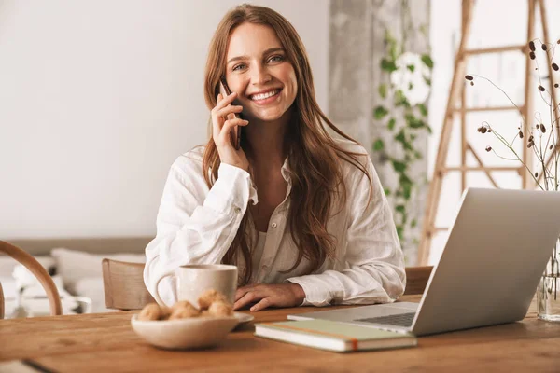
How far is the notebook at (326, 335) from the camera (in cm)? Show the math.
Opposite edges: (256, 324), (415, 345)
Physical size ≈ 24.0 cm
Size in the image = √((415 - 256)² + (345 - 324)²) = 160 px
Focal length ≈ 740 px
Depth = focal length × physical size / size in the image = 740 × 24.0 / 160 = 111.0 cm
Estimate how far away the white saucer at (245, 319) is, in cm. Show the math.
Opposite edges: (235, 316), (254, 316)
Physical size ≈ 3.3 cm
Size in the image = 254 - 235 = 19 px
Depth = focal length × physical size / size in the image = 740 × 3.3 / 19 = 128.5 cm
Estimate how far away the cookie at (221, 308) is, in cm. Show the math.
Opposite edges: (207, 310), (233, 310)
Physical size ≈ 3.7 cm
Size in the image = 233 - 207 = 26 px
Depth = focal length × physical size / size in the image = 740 × 3.7 / 26 = 105.3 cm
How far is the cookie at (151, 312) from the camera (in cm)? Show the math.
Opposite edges: (137, 315), (161, 315)
Physical size ≈ 3.4 cm
Size in the image = 161 - 137 = 24 px
Depth = focal length × physical size / size in the image = 740 × 3.4 / 24 = 104.8 cm
